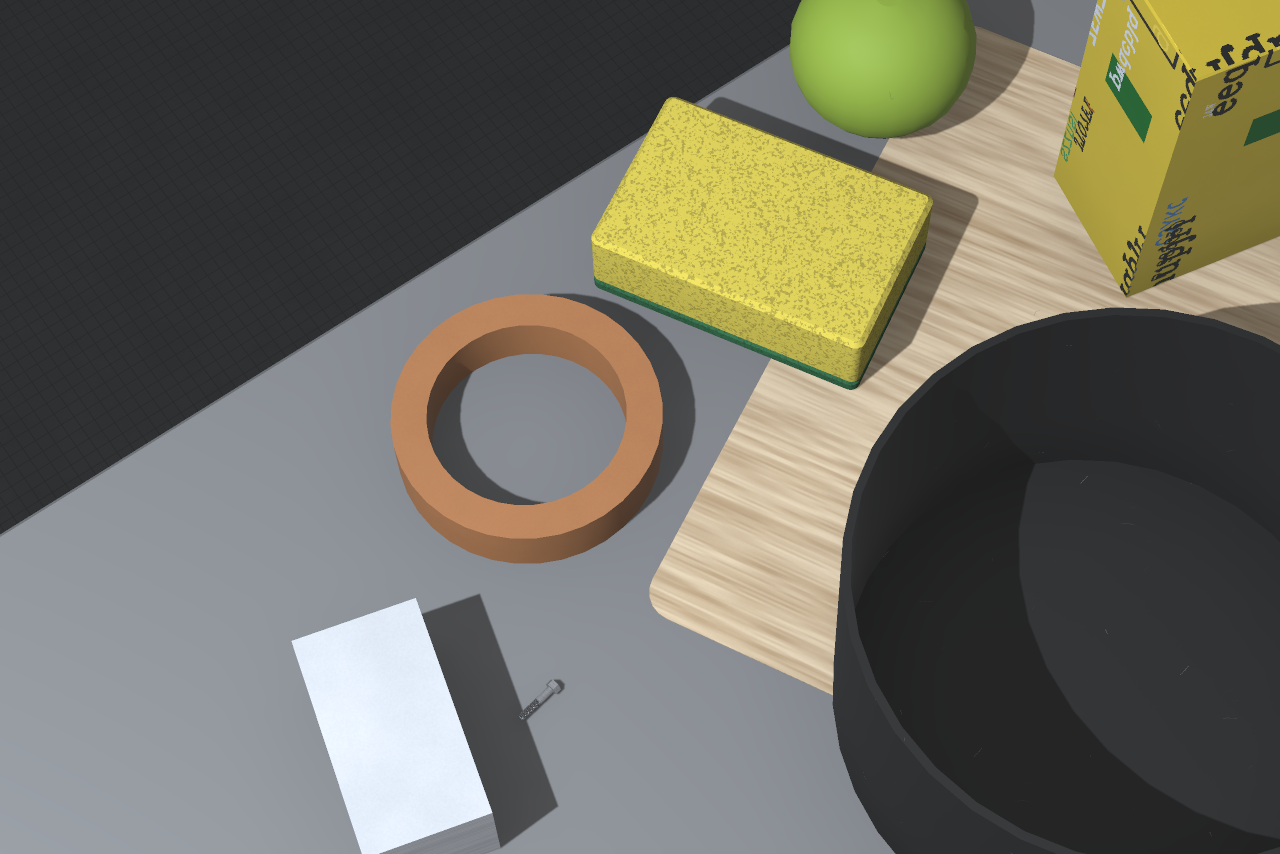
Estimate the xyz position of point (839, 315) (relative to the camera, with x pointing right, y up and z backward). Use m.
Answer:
(0.076, 0.042, -0.959)

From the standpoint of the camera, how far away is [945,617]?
941mm

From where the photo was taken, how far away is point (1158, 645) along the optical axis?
3.066 ft

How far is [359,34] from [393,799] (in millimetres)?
1309

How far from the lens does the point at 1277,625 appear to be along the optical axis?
3.075 feet

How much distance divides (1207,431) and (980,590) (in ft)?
0.334

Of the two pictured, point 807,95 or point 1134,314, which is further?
point 807,95

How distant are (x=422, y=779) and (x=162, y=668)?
0.126 meters

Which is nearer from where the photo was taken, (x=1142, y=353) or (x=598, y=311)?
(x=1142, y=353)

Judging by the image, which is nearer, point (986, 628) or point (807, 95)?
point (986, 628)

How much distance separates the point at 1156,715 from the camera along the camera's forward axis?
92.3 centimetres

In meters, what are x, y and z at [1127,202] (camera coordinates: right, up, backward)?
(0.185, 0.085, -0.962)

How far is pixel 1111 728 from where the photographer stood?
0.921m

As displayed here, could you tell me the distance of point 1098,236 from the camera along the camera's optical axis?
1005 mm

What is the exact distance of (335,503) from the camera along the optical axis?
970 millimetres

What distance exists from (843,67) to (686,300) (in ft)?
0.360

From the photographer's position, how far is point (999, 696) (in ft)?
3.041
